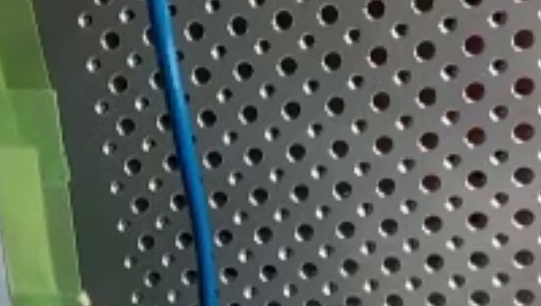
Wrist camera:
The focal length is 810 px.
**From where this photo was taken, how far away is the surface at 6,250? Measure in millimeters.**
Roughly 417 millimeters.

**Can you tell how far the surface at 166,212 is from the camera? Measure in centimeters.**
The camera is 40.0 centimeters from the surface at 166,212.

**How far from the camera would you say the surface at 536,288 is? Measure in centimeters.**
Estimated at 39.1 centimeters.

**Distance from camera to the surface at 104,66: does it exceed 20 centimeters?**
yes

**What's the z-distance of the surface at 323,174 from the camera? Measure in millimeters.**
Close to 389 millimeters.

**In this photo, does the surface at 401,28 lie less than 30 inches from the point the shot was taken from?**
yes

